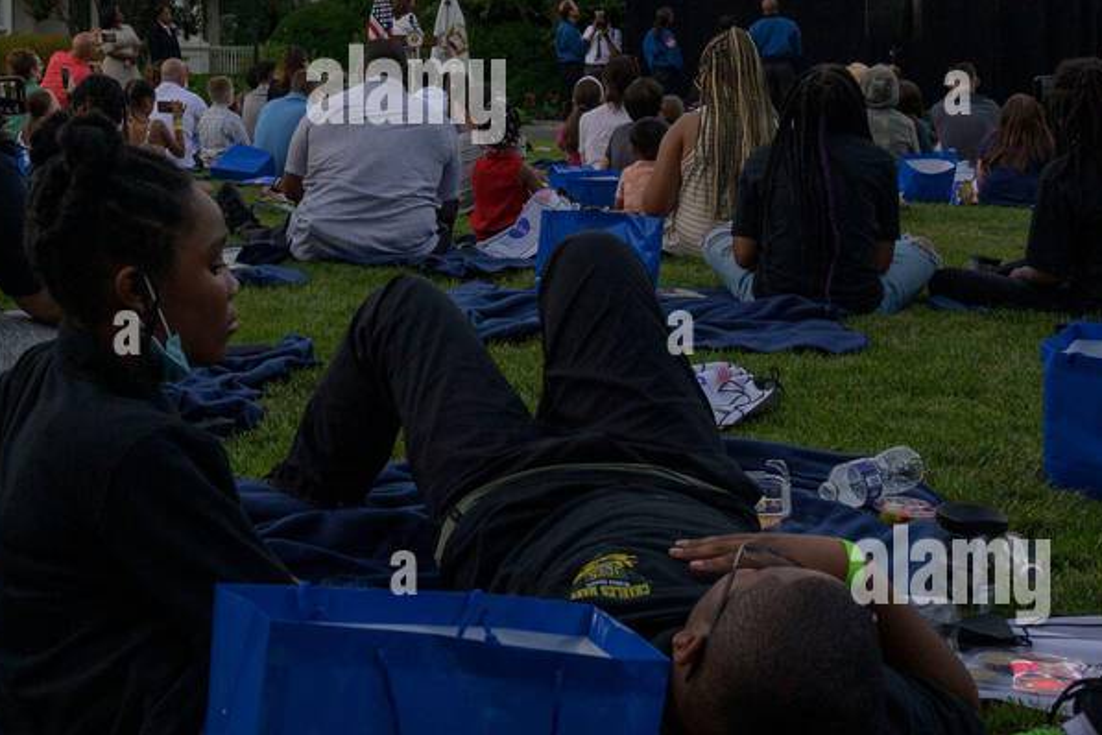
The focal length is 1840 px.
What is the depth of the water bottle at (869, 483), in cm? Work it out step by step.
Opposite edges: (818, 496), (926, 473)
Actual span ~ 31.7 cm
Span in pixels = sqrt((926 - 818)**2 + (496 - 473)**2) = 110 px
Depth = focal length * actual span / span in pixels = 1840 * 31.7 / 110 = 530.3 cm
